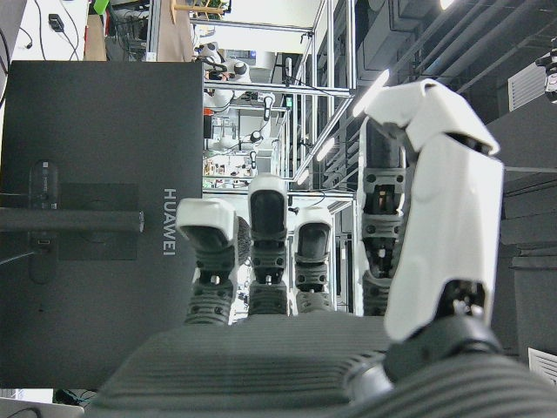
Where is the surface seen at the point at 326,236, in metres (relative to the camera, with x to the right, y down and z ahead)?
(0.024, 0.012, 0.202)

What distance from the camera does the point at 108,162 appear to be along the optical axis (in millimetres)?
640

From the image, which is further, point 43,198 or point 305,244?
point 43,198

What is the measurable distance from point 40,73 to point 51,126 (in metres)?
0.09

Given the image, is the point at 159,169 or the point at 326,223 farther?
the point at 159,169

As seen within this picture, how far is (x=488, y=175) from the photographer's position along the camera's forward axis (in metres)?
0.10

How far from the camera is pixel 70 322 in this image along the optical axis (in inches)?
24.39

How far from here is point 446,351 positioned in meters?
0.08

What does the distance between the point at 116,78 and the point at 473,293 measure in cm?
68.5

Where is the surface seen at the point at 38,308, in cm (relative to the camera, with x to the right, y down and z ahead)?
(-37.0, 14.9, 61.8)

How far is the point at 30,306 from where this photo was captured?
61.7cm

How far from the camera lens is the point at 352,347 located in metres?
0.14

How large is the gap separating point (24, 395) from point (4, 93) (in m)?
0.56

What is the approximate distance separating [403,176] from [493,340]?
0.321 ft

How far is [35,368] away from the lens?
61.1cm

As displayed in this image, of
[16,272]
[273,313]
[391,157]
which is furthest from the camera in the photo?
[16,272]

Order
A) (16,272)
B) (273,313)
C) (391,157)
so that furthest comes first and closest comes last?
(16,272) → (273,313) → (391,157)

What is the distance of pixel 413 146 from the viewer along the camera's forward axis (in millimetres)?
109

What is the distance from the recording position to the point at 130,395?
11.7 centimetres

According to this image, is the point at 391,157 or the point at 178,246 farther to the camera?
the point at 178,246

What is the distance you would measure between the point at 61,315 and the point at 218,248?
564mm

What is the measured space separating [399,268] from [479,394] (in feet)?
0.12

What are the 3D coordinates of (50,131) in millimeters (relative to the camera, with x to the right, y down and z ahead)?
(-363, -127, 639)
